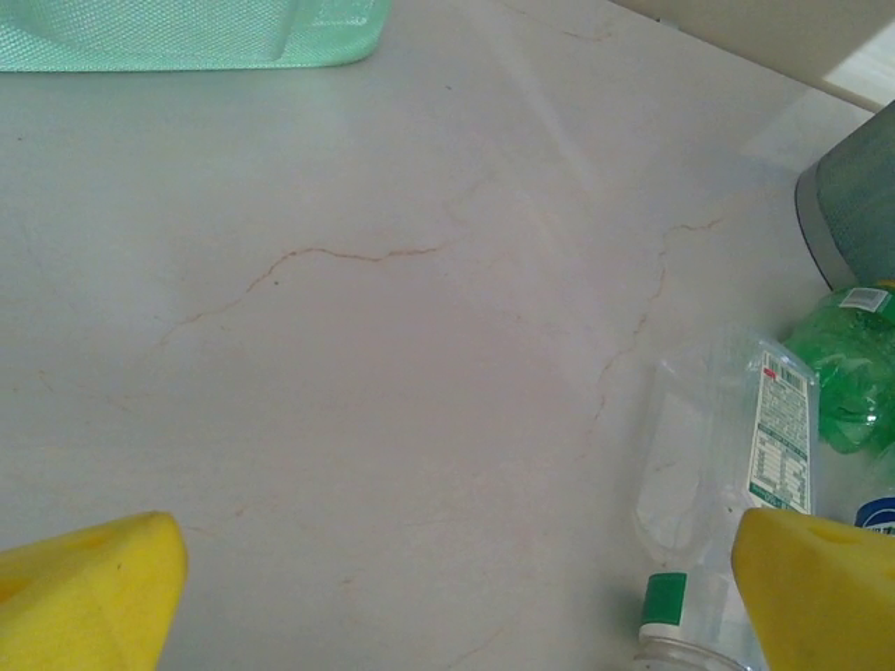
which way to nudge the arm for the green label at (663, 604), left or right Answer: right
Would a 1.6 inches advance of the TCP along its approach vector fall short of the green label at (663, 604)? (yes/no) Answer: yes
